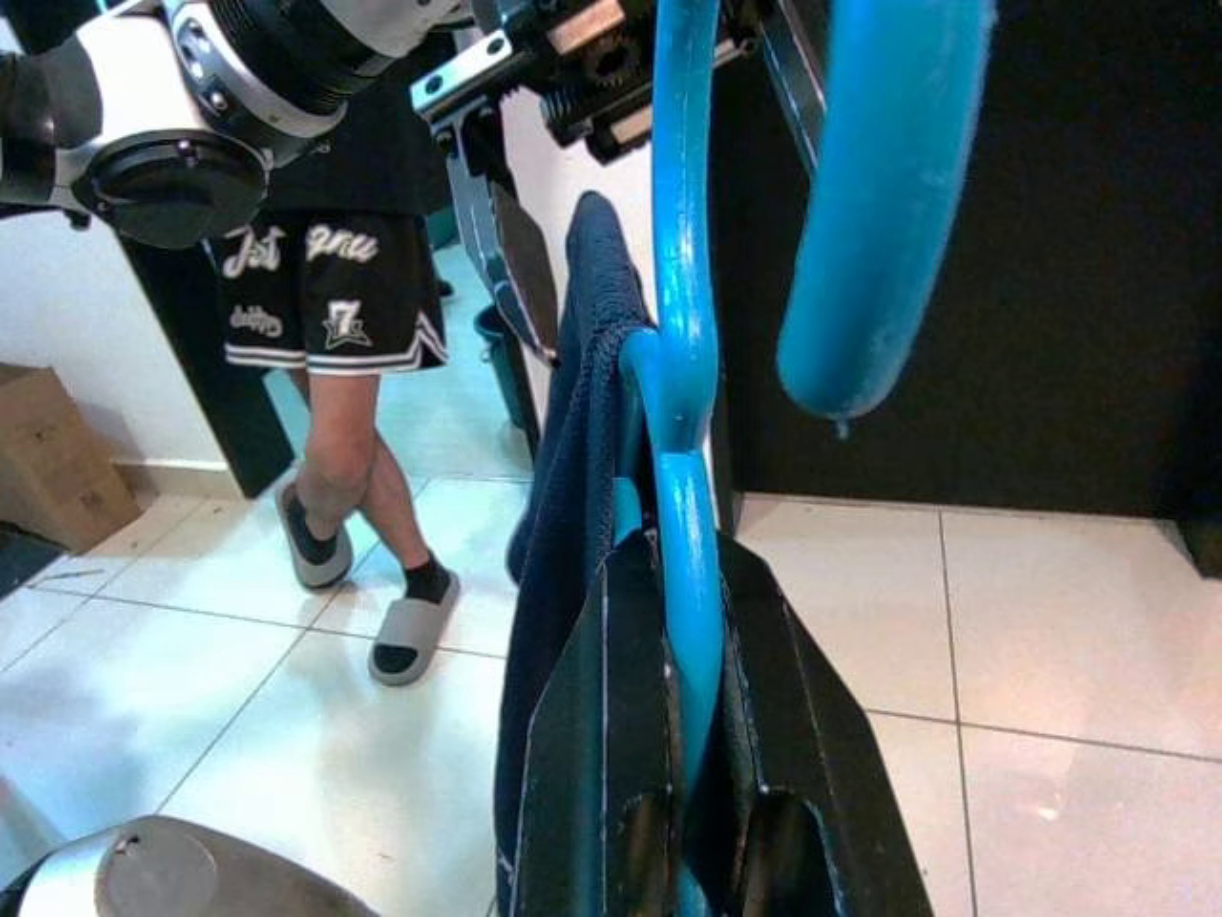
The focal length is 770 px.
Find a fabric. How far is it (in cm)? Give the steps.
Pixel: (329, 295)
Opposite edges: (220, 293), (436, 293)
Size in the image = 436 - 220 = 216 px
Physical size: about 27.1 cm
Distance = focal length * physical size / size in the image = 770 * 27.1 / 216 = 96.6 cm
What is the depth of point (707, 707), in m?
0.07
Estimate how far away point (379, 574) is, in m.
1.41
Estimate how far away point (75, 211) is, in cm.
31.6
